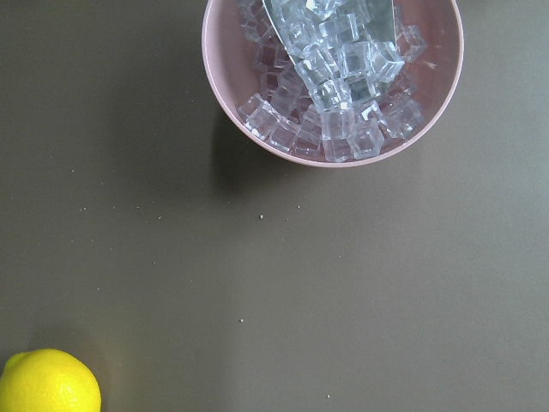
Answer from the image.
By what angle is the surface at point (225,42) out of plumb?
15°
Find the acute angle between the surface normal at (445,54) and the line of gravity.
78°
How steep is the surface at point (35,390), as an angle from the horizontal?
18°
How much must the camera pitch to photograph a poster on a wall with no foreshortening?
85°
